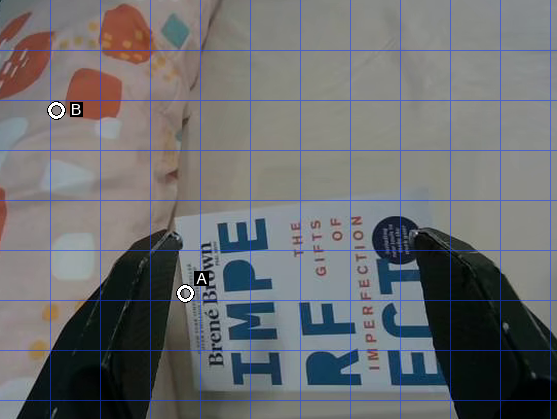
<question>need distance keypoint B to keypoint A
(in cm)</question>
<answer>20.2</answer>
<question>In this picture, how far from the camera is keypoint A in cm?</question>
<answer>35.1</answer>
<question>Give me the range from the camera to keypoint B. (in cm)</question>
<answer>36.9</answer>
